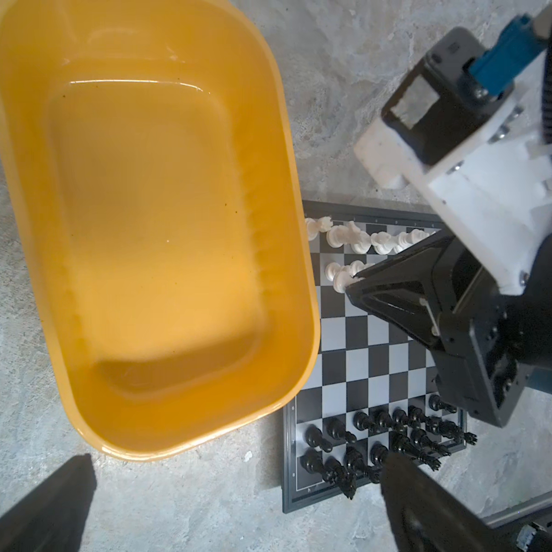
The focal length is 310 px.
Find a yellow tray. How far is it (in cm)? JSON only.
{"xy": [135, 94], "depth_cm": 22.9}
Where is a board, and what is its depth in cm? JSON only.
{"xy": [374, 370], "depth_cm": 30.1}
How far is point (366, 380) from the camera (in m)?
0.297
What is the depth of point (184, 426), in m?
0.199
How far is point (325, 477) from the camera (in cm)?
26.9
